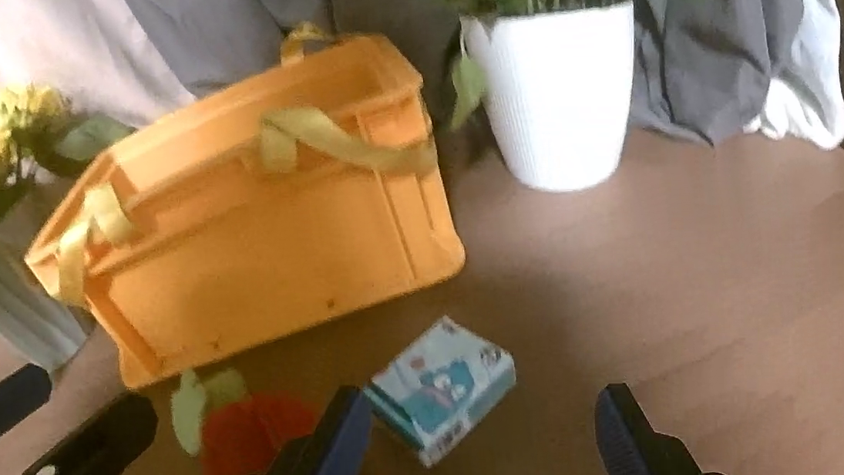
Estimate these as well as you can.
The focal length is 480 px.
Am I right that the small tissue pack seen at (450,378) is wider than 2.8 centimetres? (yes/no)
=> yes
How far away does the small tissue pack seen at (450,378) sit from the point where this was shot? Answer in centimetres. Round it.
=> 24 centimetres
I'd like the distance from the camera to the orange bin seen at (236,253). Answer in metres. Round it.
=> 0.27 metres
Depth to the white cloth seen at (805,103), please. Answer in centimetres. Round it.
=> 39 centimetres
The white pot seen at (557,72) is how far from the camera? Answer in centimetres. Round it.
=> 31 centimetres
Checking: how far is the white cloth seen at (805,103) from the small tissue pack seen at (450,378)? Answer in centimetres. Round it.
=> 45 centimetres
